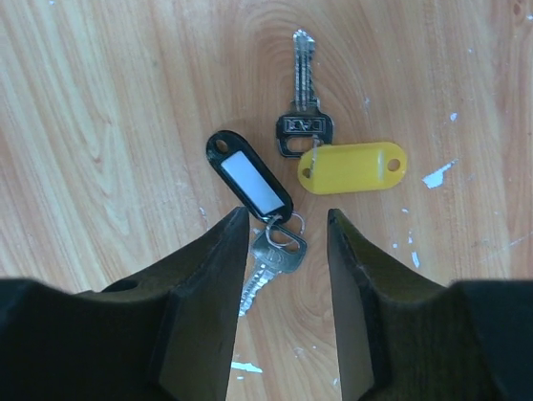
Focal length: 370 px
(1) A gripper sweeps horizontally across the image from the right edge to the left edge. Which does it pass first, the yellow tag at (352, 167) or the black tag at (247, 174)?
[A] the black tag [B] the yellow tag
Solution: [B] the yellow tag
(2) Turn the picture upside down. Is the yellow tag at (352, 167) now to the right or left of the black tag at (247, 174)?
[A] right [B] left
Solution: [B] left
